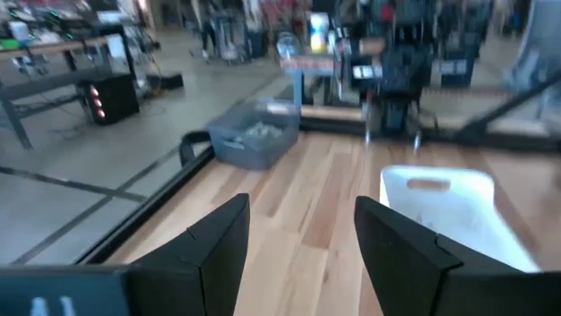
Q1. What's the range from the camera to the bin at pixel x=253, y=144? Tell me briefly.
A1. Its depth is about 0.546 m.

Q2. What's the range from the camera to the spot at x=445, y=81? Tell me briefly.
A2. Its depth is about 0.460 m.

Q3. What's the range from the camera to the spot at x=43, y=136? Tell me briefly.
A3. Its depth is about 3.058 m.

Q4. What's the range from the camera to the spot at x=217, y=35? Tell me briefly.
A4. Its depth is about 4.914 m.

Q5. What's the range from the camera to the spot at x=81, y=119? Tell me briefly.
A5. Its depth is about 3.487 m.

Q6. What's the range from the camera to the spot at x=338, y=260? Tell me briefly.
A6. Its depth is about 0.363 m.

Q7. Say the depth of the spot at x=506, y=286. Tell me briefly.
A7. 0.045 m.

